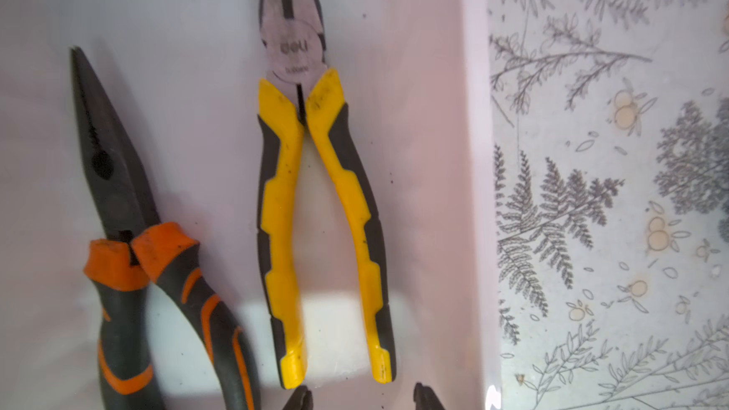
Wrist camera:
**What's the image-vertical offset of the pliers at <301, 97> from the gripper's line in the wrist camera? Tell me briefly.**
8.4 centimeters up relative to the gripper axis.

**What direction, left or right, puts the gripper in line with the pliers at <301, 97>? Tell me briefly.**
My answer: left.

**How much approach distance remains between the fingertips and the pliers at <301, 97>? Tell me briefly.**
Roughly 5.0 centimeters.

